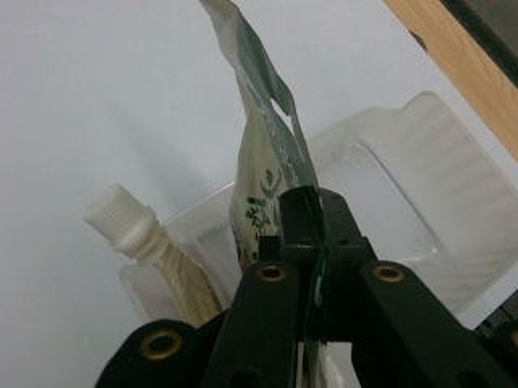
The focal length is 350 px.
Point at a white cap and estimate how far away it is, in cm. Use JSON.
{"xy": [122, 220], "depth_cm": 11.7}
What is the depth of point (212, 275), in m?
0.271
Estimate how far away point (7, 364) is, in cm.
23.8
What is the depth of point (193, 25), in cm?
34.1
